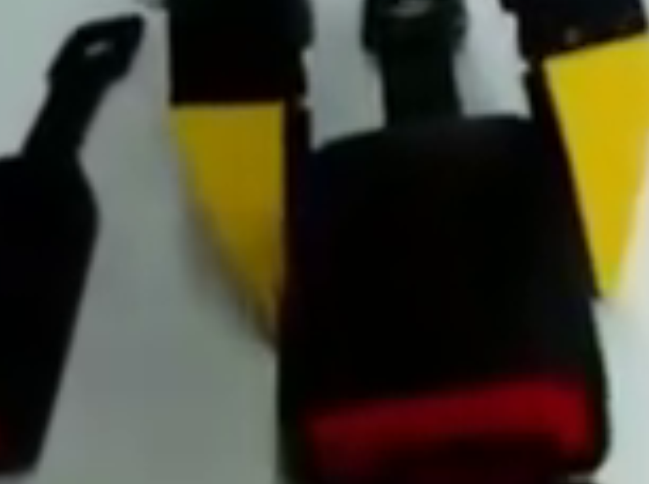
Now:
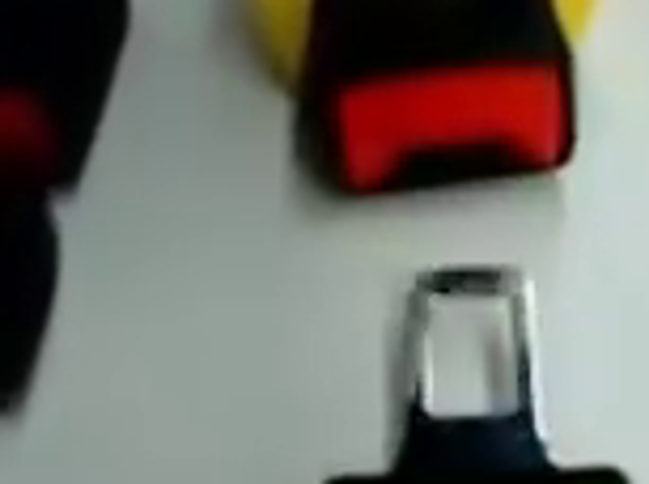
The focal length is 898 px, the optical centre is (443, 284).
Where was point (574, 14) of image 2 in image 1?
[608, 230]
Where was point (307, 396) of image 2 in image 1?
out of view
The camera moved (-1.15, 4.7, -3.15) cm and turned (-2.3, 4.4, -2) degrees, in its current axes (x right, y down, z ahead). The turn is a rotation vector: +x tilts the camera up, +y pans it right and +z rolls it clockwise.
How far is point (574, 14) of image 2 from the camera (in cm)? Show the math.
Match in image 1: (608, 230)
Lens distortion: too large to triangulate
Estimated depth ≈ 19.6 cm
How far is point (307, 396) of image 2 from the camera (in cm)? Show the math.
Match in image 1: out of view, so can't triangulate
Estimated depth ≈ 15.9 cm
